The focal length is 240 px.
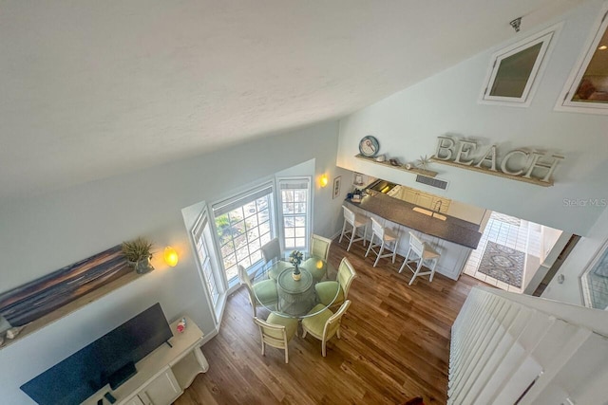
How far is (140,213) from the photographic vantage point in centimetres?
239

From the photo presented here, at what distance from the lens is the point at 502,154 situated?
327cm

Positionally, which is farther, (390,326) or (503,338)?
(390,326)

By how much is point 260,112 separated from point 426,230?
13.2 feet

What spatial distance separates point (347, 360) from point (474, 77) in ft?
14.0

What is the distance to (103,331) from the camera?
2.48 m

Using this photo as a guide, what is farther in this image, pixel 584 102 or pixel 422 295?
pixel 422 295

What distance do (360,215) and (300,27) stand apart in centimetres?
481

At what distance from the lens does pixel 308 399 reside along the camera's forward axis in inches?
118

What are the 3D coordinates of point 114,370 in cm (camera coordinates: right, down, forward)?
(-198, 175, 249)

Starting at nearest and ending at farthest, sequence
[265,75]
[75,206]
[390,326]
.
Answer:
1. [265,75]
2. [75,206]
3. [390,326]

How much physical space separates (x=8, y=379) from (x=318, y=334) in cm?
299

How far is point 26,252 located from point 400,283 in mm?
5076

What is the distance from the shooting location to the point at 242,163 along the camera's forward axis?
10.7 ft

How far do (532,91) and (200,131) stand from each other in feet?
12.4

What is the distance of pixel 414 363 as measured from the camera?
339 cm

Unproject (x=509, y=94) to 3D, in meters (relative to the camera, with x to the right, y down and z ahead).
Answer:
(2.62, -1.38, 3.04)

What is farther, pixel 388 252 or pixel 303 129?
pixel 388 252

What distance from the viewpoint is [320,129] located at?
14.2ft

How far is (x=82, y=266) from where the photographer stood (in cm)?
213

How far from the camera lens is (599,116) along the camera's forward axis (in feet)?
8.55

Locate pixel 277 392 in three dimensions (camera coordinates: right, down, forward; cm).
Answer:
(-33, 243, 305)

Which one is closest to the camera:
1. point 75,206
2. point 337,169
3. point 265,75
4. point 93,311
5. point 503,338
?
point 265,75
